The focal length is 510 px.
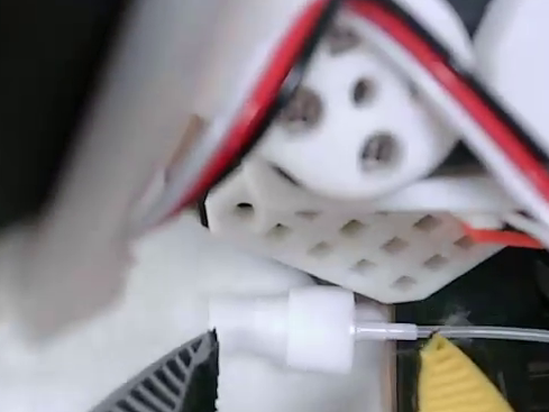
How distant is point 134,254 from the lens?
0.15 m

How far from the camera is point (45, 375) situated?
16.0 centimetres

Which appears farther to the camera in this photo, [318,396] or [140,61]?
[318,396]

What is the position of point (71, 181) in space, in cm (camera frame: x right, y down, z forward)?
(-5.7, -0.7, 14.0)

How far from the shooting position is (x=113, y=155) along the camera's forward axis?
0.14m

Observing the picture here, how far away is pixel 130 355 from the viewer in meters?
0.16

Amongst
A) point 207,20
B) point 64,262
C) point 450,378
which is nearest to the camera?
point 450,378

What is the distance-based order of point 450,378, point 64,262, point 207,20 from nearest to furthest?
1. point 450,378
2. point 207,20
3. point 64,262

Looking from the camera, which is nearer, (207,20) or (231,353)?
(207,20)

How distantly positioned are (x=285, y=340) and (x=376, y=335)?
2.6cm

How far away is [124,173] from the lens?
140 mm

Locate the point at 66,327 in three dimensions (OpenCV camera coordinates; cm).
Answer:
(-6.5, 3.8, 15.5)

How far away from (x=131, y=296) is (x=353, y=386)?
0.249 feet

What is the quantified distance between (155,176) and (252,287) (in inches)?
1.72

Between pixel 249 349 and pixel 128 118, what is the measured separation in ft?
0.25

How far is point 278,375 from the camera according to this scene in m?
0.16

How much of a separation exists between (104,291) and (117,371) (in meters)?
0.03

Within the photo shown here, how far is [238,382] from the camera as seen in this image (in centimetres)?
16.2

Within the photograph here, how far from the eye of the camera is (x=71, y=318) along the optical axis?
15.4 cm

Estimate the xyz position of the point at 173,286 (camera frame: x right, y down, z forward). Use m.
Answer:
(-0.031, 0.025, 0.152)

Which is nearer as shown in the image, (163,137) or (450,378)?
(450,378)

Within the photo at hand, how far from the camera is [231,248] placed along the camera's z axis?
147 millimetres

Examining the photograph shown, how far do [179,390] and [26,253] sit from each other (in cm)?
7.6
